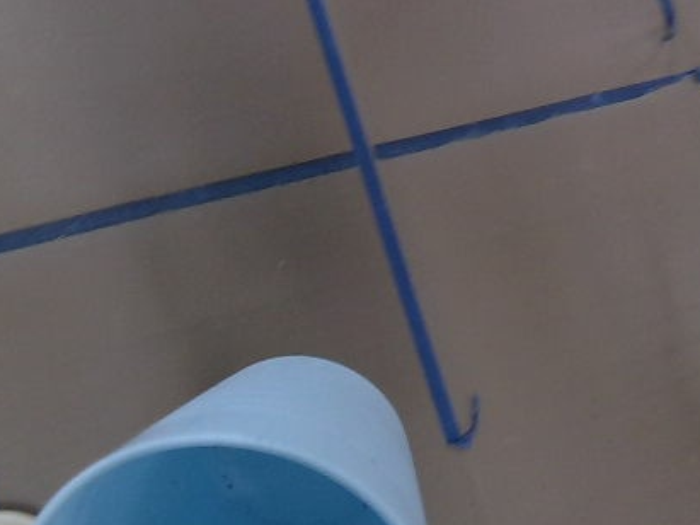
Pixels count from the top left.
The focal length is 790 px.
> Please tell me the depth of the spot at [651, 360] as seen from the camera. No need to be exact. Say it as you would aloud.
nineteen inches
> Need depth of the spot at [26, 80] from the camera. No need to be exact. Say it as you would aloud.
seventeen inches
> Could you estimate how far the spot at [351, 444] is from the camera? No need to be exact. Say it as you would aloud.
six inches
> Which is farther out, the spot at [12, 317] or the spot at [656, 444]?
the spot at [656, 444]
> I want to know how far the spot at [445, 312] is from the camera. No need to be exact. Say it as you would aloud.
eighteen inches
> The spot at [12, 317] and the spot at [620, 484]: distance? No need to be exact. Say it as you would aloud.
fourteen inches
